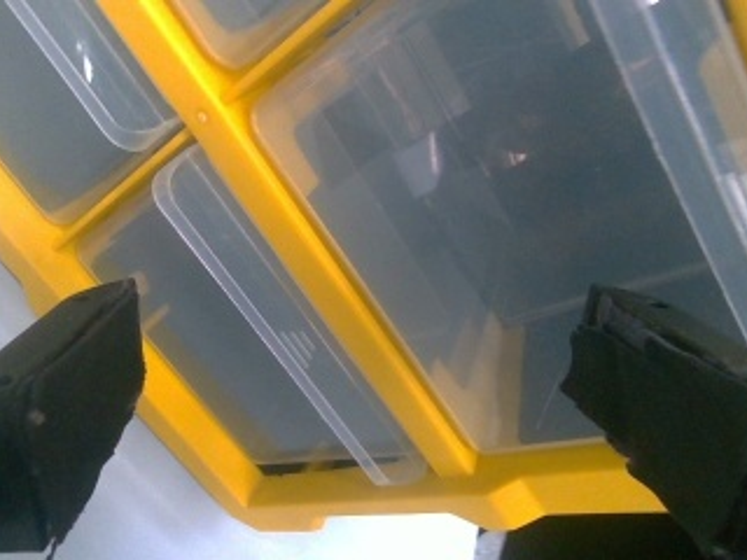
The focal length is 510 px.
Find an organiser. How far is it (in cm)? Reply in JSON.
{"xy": [297, 374], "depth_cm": 14.2}
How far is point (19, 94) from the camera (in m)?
0.146
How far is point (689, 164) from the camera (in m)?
0.076
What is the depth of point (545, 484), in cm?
13.1
